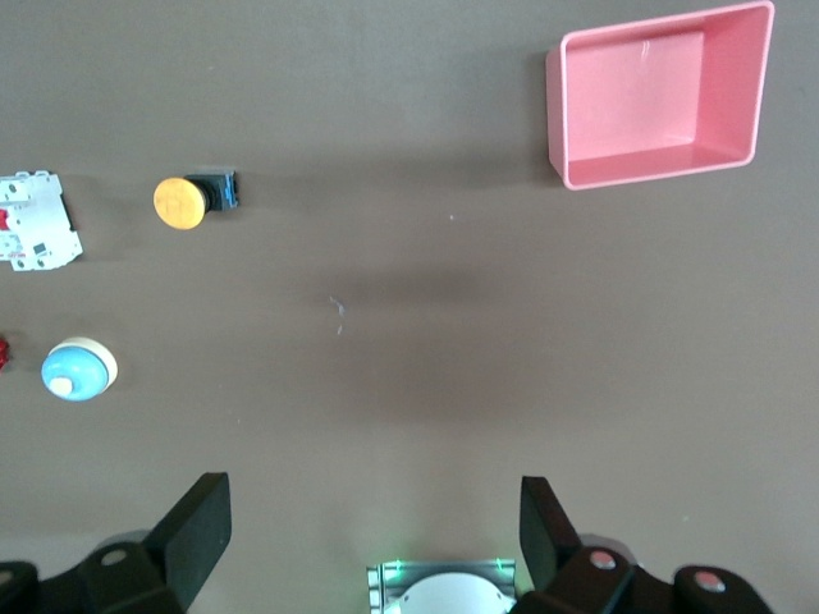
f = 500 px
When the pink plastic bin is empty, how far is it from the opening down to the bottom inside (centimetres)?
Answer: 6.7
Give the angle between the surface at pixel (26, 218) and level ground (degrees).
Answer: 89
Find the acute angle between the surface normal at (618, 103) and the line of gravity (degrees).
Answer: 1
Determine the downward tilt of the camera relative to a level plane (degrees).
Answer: 66
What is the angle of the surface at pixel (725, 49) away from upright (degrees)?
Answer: 4
